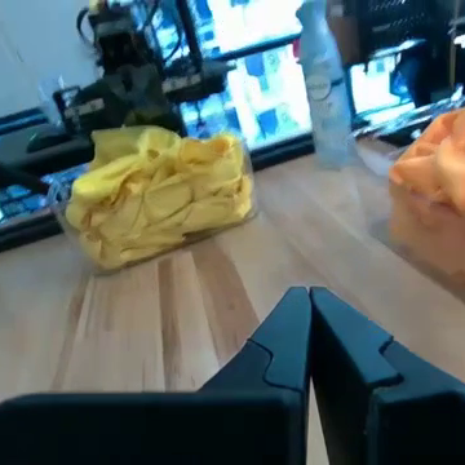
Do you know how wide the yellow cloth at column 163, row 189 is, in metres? approx. 0.153 m
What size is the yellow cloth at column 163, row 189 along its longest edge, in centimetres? approx. 21.9 cm
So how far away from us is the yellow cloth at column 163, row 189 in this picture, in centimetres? approx. 49.4 cm
